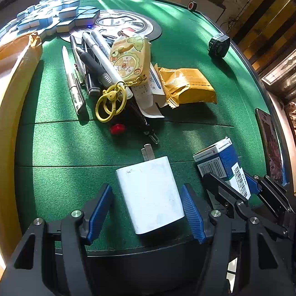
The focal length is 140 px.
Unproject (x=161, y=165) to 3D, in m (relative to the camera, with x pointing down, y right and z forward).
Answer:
(0.015, 0.011, 0.115)

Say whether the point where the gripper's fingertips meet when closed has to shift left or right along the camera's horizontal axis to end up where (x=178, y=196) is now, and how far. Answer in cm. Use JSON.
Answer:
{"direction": "right", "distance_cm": 2.8}

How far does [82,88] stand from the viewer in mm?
146

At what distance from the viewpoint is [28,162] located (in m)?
0.107

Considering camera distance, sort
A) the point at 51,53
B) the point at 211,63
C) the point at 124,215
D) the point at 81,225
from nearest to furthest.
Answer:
the point at 81,225, the point at 124,215, the point at 51,53, the point at 211,63

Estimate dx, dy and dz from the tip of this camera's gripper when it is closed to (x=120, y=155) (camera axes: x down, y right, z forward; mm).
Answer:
(-29, -25, 7)

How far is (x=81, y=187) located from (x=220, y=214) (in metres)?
0.117

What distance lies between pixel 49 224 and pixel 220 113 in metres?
0.243

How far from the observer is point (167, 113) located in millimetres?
165

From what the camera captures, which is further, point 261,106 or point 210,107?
point 261,106

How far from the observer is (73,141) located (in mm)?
128

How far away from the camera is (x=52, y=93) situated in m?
0.135

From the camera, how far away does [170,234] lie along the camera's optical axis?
0.410 ft

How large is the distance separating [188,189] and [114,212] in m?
0.071

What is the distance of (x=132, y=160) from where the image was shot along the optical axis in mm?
138

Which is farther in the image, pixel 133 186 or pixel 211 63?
pixel 211 63

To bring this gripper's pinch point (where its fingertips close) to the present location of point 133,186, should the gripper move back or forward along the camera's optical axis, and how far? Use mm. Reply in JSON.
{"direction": "back", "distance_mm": 26}

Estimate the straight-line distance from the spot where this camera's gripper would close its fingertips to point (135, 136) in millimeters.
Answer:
52

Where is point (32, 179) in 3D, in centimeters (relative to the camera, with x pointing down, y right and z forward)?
(3.1, -11.7, 10.4)

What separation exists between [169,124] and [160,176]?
72mm

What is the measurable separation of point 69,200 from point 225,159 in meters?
0.152

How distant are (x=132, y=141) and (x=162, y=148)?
0.033 meters

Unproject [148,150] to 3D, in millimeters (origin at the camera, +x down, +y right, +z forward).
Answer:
(2, 0, 138)

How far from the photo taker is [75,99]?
0.428 ft

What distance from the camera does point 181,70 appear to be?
0.160m

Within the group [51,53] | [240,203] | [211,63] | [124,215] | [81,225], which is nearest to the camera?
[81,225]

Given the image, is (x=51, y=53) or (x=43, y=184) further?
(x=51, y=53)
